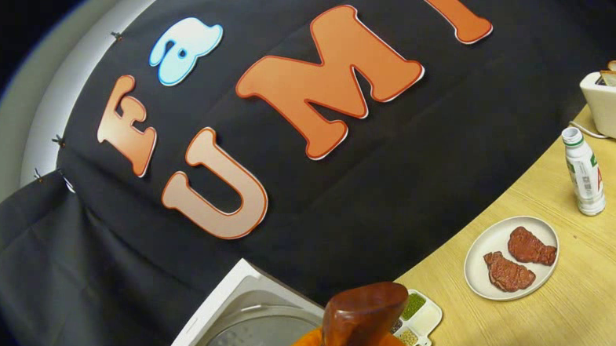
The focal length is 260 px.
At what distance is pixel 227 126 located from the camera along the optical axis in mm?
633

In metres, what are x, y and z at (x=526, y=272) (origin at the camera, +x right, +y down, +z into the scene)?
(0.395, 0.190, 0.293)

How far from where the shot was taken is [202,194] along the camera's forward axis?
2.313 feet

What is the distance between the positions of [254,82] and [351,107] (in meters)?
0.25

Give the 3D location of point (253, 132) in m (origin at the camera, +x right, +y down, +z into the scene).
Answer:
(-0.140, -0.121, 0.631)

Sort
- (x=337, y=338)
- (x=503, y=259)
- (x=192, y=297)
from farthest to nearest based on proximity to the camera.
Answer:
(x=192, y=297) → (x=503, y=259) → (x=337, y=338)

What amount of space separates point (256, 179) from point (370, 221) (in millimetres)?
339

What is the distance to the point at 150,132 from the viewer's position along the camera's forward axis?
2.179 ft

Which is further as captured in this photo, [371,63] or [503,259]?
[371,63]

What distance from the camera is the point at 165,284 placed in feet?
2.01

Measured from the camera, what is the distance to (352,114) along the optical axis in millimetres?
586

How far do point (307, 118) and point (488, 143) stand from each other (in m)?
0.48

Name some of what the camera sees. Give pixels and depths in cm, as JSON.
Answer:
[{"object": "dark reddish-brown wooden spoon", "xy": [361, 320], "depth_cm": 7.5}]

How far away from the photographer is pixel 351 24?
0.52 m

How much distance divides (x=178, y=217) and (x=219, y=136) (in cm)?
34.0

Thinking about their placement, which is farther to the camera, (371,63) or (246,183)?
(246,183)

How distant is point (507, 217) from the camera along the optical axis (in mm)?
459

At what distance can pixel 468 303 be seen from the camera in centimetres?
35.9
